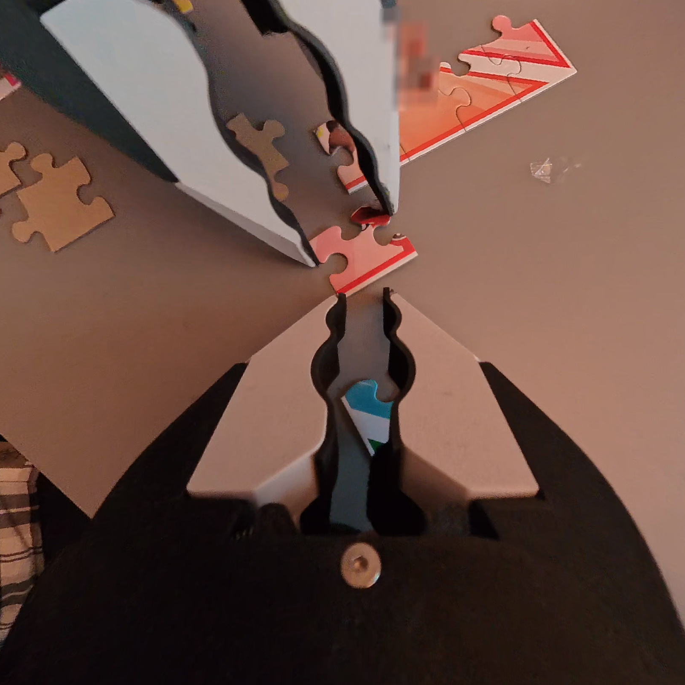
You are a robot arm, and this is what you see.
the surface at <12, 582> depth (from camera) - 11 in
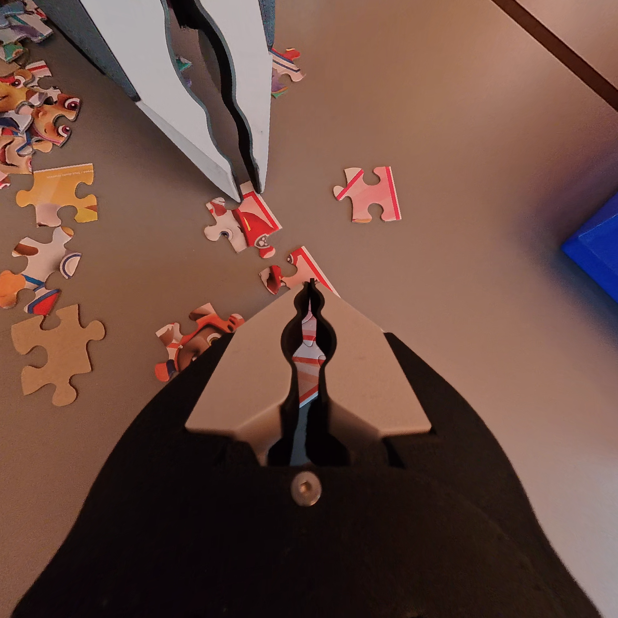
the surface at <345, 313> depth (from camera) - 4 in
